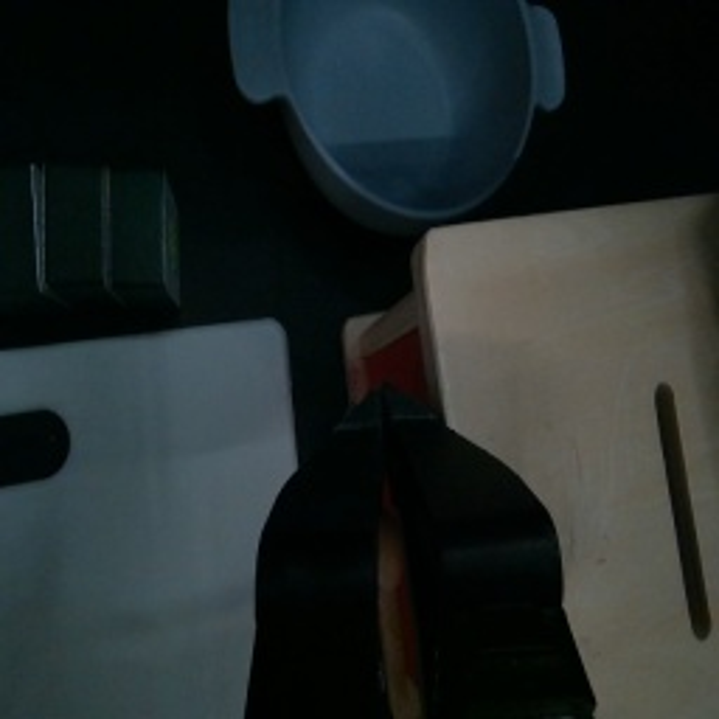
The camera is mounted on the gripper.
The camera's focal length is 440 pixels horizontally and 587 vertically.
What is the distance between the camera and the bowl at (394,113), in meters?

0.254 meters.

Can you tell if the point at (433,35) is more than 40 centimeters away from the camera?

No.

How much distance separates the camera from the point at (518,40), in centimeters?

23.4 centimeters.

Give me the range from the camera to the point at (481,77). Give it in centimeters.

25.1 centimeters.

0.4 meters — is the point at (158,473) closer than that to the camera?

Yes.

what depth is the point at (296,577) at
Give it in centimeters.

7.0 centimeters.

